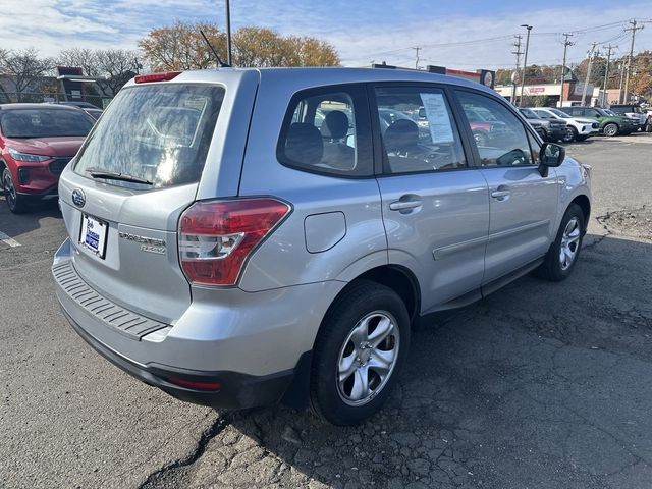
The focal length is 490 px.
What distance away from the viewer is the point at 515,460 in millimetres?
2430

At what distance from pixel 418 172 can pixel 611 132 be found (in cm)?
3140

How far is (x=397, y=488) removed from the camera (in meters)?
2.26

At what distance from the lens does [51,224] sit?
6.89m

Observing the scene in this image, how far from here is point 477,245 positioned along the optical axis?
333 centimetres

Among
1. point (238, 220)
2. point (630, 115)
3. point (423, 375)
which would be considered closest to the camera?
point (238, 220)

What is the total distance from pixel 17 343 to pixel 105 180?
6.15 feet

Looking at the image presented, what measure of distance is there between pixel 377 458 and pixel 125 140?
207cm

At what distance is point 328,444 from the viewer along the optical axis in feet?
8.40

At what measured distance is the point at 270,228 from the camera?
2.06m

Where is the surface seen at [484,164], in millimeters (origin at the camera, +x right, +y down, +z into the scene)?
(1098, -554, 3410)

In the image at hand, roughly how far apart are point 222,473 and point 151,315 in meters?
0.84

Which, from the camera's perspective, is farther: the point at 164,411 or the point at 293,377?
the point at 164,411

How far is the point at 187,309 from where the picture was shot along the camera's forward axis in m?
2.09

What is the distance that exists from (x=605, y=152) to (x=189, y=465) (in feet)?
68.2

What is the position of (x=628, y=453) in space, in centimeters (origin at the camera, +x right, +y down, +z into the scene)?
(152, 105, 248)

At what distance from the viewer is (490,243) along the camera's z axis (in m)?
3.48

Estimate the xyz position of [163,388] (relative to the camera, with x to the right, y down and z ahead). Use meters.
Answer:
(-0.72, 0.64, 2.19)

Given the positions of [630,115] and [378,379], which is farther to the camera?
[630,115]

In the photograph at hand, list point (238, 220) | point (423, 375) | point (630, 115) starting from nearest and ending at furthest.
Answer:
point (238, 220) < point (423, 375) < point (630, 115)

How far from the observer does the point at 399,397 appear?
296 cm

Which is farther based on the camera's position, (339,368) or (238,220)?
(339,368)

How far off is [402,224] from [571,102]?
7907 cm
